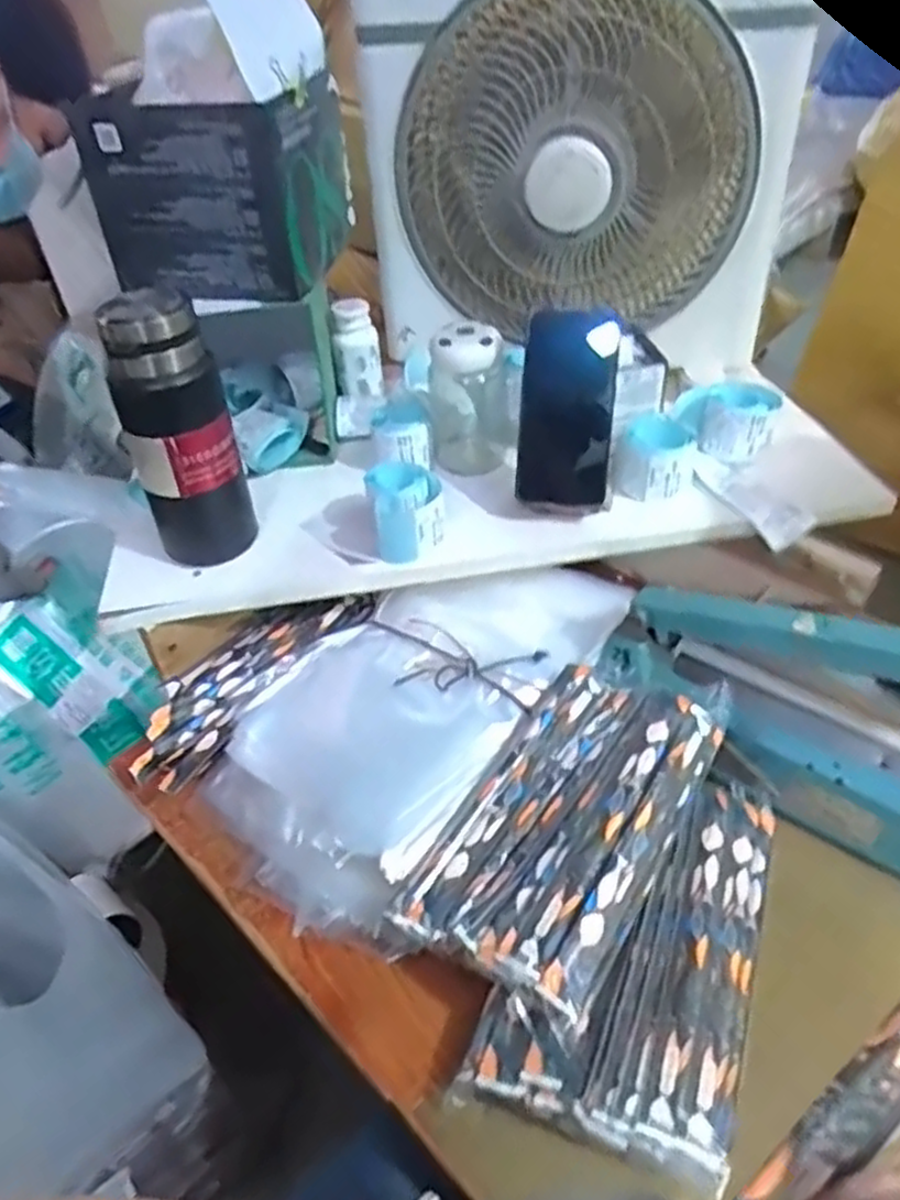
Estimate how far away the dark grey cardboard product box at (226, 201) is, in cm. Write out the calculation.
Edges: (85, 180), (349, 180)
Actual span ≈ 23.7 cm
Span in the image = 349 - 85 = 264 px
Focal length ≈ 810 px
Depth = focal length × actual span / span in the image = 810 × 23.7 / 264 = 72.7 cm
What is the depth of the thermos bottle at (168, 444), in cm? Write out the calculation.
Edges: (137, 290), (217, 565)
Actual span ≈ 23.2 cm
Span in the image = √((217 - 137)² + (565 - 290)²) = 286 px
Depth = focal length × actual span / span in the image = 810 × 23.2 / 286 = 65.7 cm
